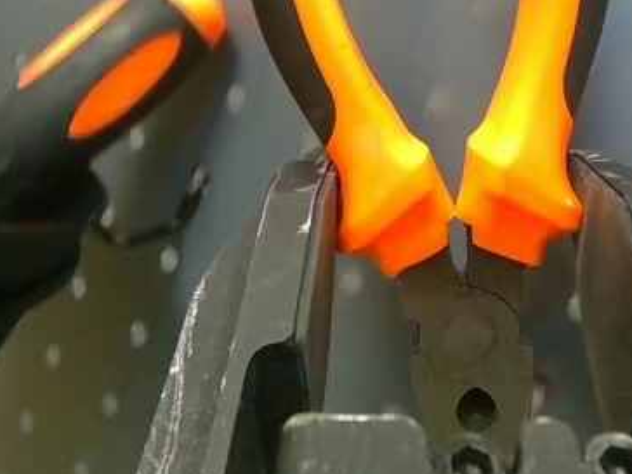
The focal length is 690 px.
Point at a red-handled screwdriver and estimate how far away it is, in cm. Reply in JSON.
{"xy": [127, 52], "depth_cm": 15.1}
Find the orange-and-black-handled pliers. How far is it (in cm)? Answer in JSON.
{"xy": [471, 365], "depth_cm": 13.2}
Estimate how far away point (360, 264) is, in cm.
16.8
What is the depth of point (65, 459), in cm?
20.6
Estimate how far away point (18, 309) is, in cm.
12.6
